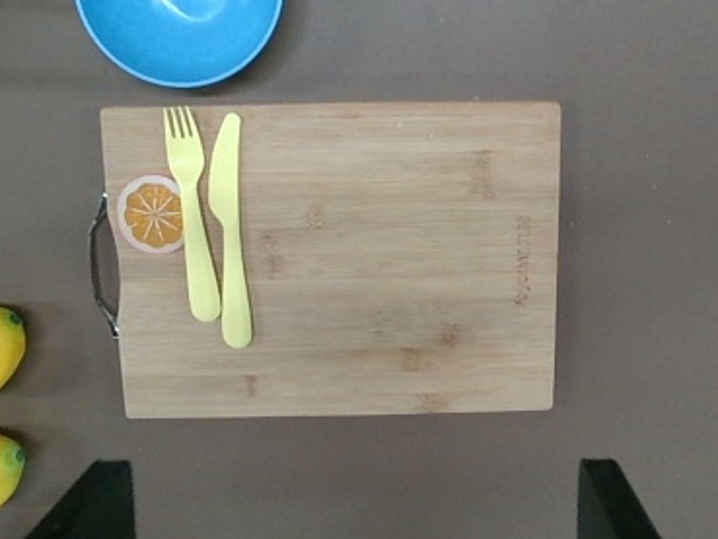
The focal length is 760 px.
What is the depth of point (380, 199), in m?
0.549
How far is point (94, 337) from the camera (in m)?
0.576
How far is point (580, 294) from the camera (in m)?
0.581
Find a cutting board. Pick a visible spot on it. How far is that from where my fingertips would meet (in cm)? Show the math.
Where the fingertips would meet: pixel (357, 476), depth ≈ 16.4 cm
Cutting board: pixel (401, 222), depth ≈ 55.3 cm
Forward = object depth − fingertip depth = 55.3 − 16.4 = 38.9 cm
Right of the fingertips ≈ 0.8 cm
Down from the fingertips ≈ -3.9 cm
Straight-line distance = √(forward² + right² + down²) = √(38.9² + 0.8² + (-3.9)²) = 39.1 cm
